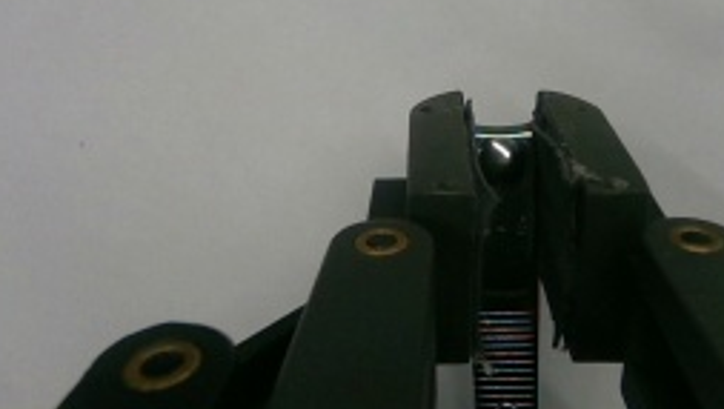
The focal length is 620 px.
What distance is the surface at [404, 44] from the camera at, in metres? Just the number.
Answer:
0.136
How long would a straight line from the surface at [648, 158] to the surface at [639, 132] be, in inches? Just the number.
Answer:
0.2
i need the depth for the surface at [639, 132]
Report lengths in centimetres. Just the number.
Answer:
11.8
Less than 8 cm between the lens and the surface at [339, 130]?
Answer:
No
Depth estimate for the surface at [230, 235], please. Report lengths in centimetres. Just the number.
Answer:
13.0
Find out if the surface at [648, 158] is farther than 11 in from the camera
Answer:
No
